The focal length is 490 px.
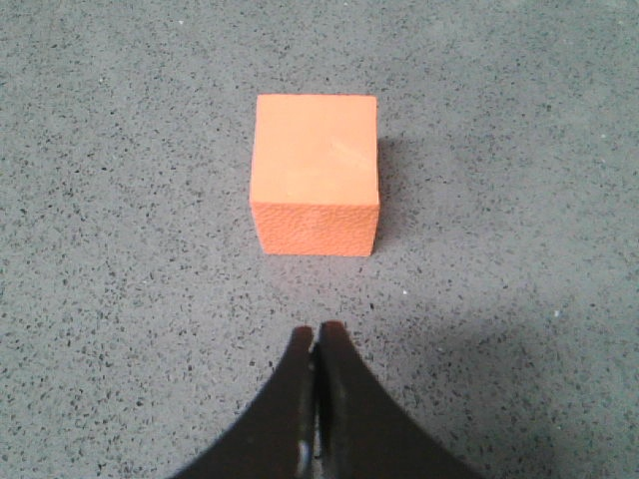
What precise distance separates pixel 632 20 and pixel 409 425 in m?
0.399

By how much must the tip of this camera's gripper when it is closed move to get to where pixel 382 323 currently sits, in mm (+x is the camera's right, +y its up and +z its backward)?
(32, -18, -140)

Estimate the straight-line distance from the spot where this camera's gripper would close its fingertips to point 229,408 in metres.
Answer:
0.140

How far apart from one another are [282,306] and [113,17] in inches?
9.92

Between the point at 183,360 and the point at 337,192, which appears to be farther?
the point at 183,360

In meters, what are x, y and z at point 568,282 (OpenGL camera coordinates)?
(0.136, -0.030, -0.266)

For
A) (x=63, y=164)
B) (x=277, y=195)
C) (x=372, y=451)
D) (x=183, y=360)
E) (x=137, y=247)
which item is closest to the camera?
(x=372, y=451)

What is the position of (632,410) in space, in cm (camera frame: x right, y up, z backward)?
(15.1, -8.8, -23.7)

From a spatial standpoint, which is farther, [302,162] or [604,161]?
[604,161]

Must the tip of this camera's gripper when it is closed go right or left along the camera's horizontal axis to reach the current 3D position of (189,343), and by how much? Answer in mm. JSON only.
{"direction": "left", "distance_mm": 68}

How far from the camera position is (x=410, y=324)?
0.256 meters

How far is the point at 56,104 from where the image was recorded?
322 mm

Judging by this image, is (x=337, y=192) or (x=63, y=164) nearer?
(x=337, y=192)

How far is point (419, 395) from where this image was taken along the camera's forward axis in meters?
0.240

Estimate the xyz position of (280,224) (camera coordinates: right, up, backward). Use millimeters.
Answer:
(-18, 2, -238)

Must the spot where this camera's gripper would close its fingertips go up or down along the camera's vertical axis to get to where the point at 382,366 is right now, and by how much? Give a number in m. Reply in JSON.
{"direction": "down", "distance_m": 0.037}

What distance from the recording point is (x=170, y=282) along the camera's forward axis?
26.6cm

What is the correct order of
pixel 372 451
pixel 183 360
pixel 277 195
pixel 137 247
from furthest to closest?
pixel 137 247
pixel 183 360
pixel 277 195
pixel 372 451

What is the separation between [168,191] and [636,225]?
0.271m

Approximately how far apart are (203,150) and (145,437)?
0.165 metres

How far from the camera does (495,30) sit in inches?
13.89

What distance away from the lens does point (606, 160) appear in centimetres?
30.2

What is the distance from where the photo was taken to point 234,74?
334 mm

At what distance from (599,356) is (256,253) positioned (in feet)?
0.605

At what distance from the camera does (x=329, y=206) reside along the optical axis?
220 millimetres

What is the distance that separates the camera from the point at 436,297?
26.3 cm

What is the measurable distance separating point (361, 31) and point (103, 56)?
7.12 inches
